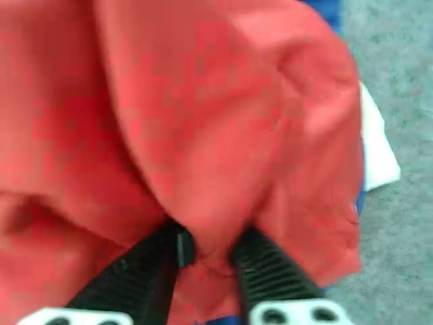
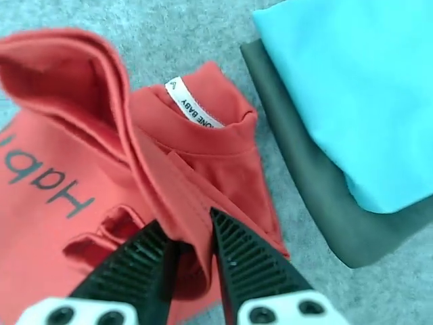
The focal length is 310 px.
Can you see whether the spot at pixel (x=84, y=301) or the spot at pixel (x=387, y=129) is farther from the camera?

the spot at pixel (x=387, y=129)

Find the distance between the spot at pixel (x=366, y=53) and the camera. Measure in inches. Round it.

approx. 7 inches

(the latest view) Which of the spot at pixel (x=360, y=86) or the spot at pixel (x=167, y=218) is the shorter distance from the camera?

the spot at pixel (x=167, y=218)

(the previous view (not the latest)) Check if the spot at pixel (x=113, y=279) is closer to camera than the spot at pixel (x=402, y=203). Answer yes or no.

yes

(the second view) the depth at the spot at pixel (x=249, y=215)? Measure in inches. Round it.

approx. 7 inches

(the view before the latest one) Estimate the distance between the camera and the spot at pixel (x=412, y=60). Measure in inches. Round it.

approx. 7 inches

